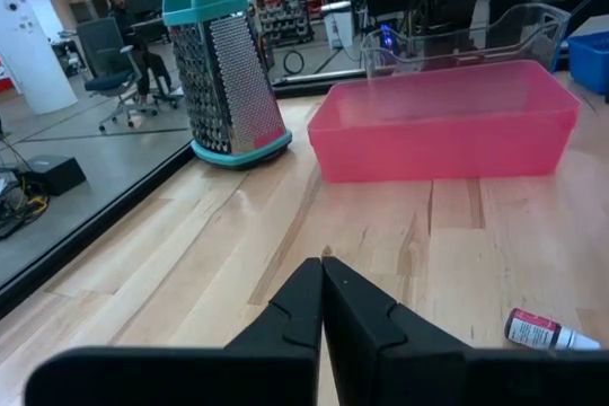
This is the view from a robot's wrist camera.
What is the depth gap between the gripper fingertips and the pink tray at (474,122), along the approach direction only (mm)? 244 mm
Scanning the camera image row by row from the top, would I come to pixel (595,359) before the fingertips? Nope
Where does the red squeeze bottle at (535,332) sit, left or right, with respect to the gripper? Right
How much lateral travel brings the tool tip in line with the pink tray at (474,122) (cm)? 15.9 cm right
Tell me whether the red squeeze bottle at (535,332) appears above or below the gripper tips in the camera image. Below
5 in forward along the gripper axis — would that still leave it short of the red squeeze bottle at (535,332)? Nope
